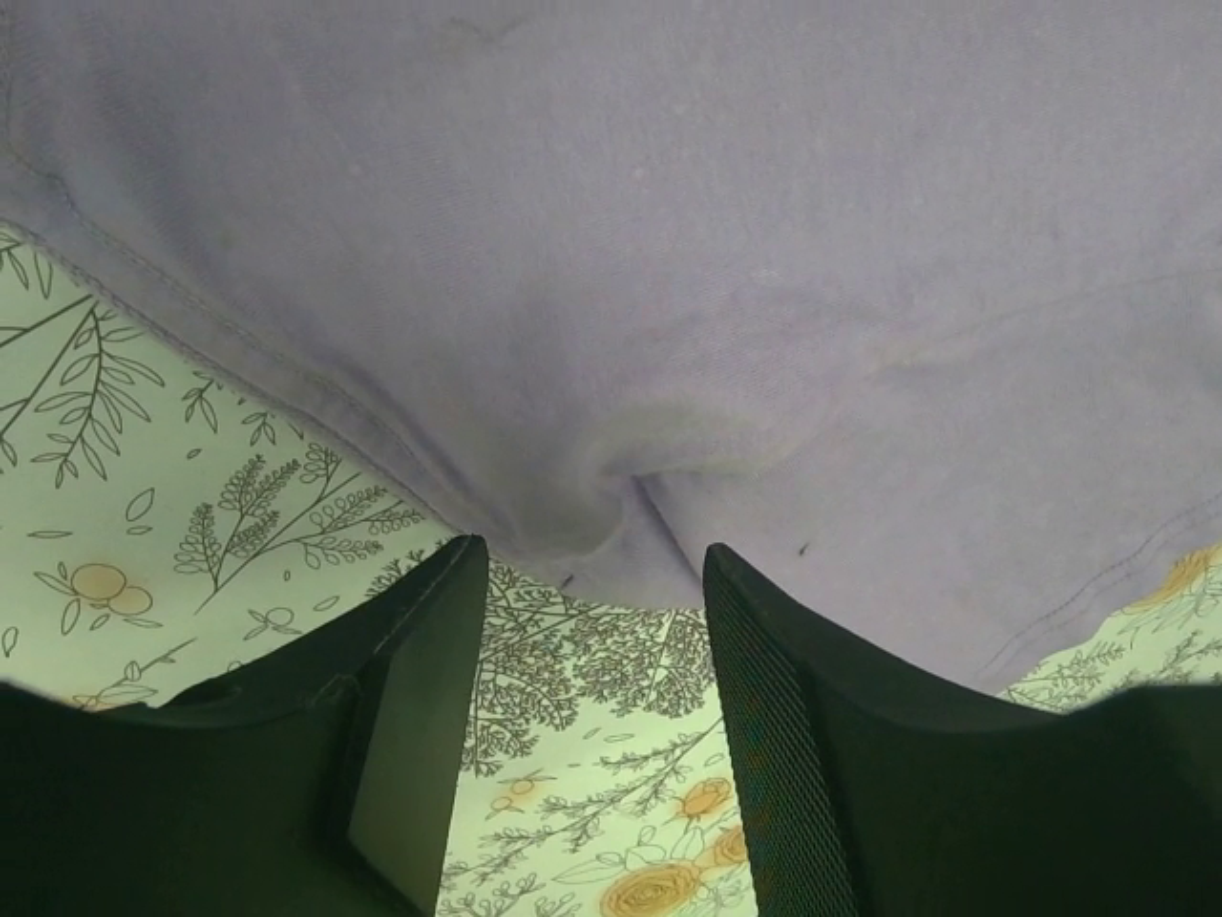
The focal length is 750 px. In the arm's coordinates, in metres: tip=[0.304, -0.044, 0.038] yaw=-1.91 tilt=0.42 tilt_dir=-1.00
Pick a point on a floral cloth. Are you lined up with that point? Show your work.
Floral cloth: at (184, 530)
Where the gripper would land: (565, 498)
Gap right in the picture ≈ -0.079 m
Gap up in the picture ≈ 0.002 m
Picture right, in the arm's axes = (cos(yaw), sin(yaw)) = (cos(-1.91), sin(-1.91)) = (-0.333, -0.943)
Picture up, in the arm's axes = (-sin(yaw), cos(yaw)) = (0.943, -0.333)
Move = gap right × picture right + gap up × picture up = -0.079 × (-0.333, -0.943) + 0.002 × (0.943, -0.333) = (0.028, 0.074) m
New position = tip + move = (0.304, -0.044) + (0.028, 0.074) = (0.332, 0.030) m
Distance to move = √(0.028² + 0.074²) = 0.079 m
Lined up (within 0.02 m)? 0.079 ≥ 0.02, so no
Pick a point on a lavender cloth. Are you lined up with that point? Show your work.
Lavender cloth: at (837, 291)
Where the gripper would land: (565, 498)
Gap right in the picture ≈ 0.061 m
Gap up in the picture ≈ 0.041 m
Picture right, in the arm's axes = (cos(yaw), sin(yaw)) = (cos(-1.91), sin(-1.91)) = (-0.333, -0.943)
Picture up, in the arm's axes = (-sin(yaw), cos(yaw)) = (0.943, -0.333)
Move = gap right × picture right + gap up × picture up = 0.061 × (-0.333, -0.943) + 0.041 × (0.943, -0.333) = (0.018, -0.071) m
New position = tip + move = (0.304, -0.044) + (0.018, -0.071) = (0.322, -0.115) m
Distance to move = √(0.018² + (-0.071)²) = 0.073 m
Lined up (within 0.02 m)? 0.073 ≥ 0.02, so no
